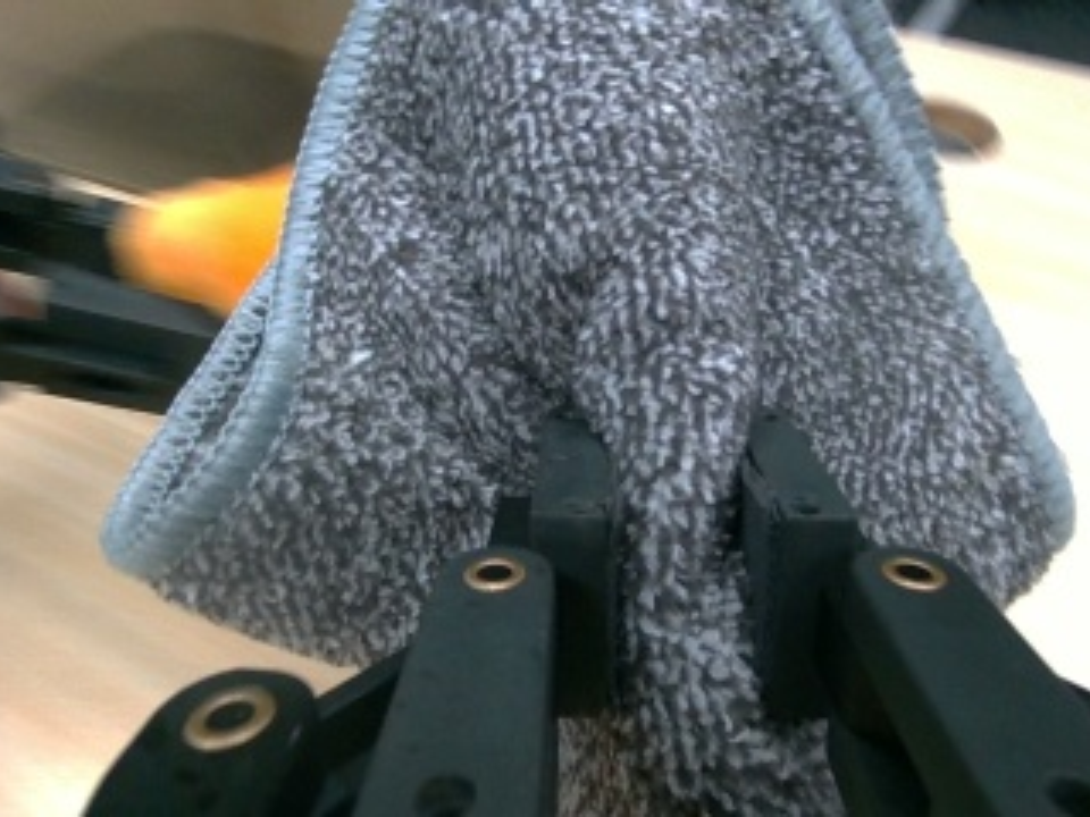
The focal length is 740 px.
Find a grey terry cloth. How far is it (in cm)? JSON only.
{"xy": [614, 222], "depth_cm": 8.8}
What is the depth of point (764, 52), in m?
0.10
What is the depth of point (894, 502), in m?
0.10
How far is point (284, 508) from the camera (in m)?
0.09
